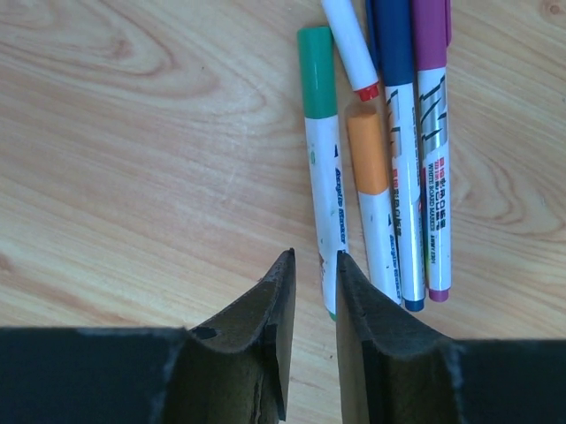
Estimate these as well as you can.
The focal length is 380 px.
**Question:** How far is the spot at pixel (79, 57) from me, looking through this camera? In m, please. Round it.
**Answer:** 0.15

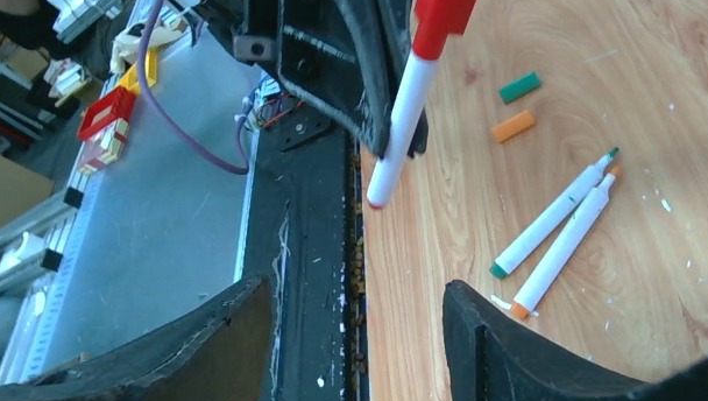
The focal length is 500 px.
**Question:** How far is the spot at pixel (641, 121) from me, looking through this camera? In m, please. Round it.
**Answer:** 0.32

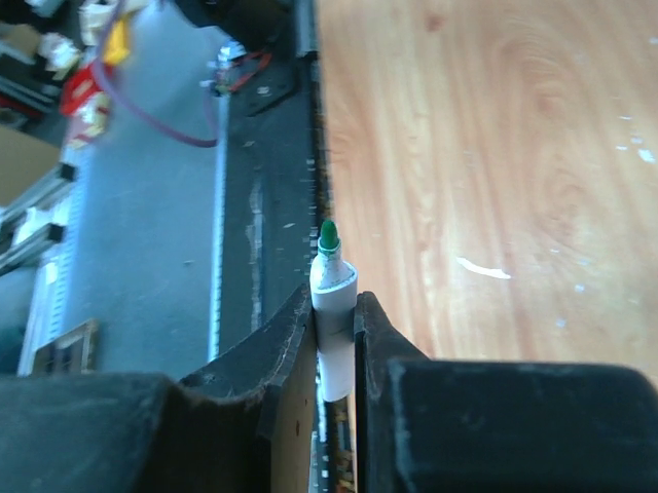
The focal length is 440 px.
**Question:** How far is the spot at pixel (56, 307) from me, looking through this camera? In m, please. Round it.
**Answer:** 0.65

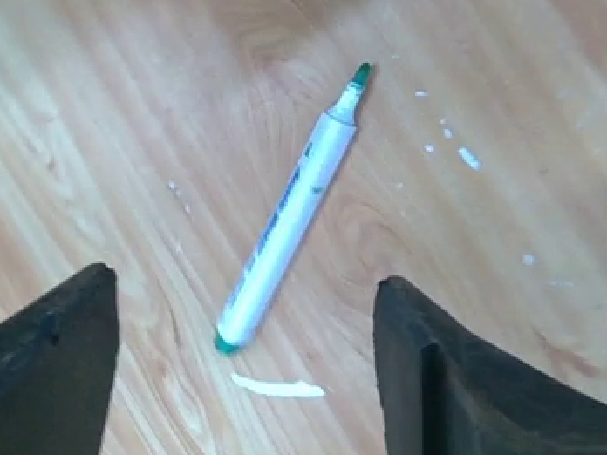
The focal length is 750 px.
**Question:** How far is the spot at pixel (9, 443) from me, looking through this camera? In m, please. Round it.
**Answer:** 0.09

